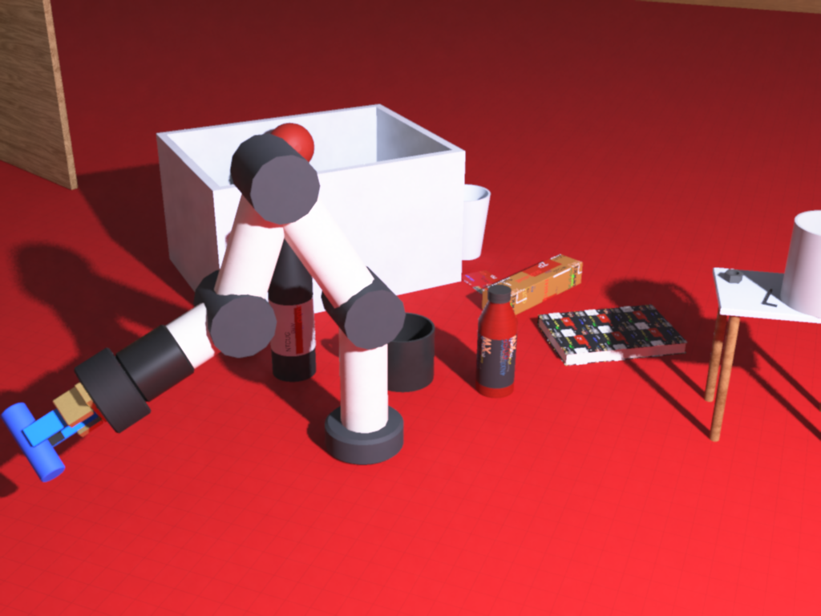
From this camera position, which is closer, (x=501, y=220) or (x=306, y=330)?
(x=306, y=330)

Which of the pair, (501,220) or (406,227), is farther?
(501,220)

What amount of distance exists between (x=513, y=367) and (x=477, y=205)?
17.03 inches

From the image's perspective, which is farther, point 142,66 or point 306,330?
point 142,66

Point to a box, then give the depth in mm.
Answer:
(540, 282), 1562 mm

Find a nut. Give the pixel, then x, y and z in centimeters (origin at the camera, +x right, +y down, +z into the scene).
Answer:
(733, 276), at (38.8, -3.8, 121.3)

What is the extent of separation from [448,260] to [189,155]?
457 mm

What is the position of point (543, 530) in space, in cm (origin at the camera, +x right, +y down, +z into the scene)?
(14.4, 23.9, 108.7)

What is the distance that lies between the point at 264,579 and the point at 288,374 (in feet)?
1.269

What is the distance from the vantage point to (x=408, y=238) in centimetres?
157.0

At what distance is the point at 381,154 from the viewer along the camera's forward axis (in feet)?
5.888

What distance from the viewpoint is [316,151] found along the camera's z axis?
1.755 metres

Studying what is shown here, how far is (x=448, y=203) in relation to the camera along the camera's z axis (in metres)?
1.578

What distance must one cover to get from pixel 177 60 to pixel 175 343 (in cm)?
216.4

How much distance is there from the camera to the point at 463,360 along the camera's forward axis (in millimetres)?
1416

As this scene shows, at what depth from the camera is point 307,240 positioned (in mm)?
1054

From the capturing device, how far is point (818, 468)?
1193 mm

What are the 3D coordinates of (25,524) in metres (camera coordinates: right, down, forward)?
(-0.415, 0.234, 1.089)

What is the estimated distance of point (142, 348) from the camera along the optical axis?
3.479 ft
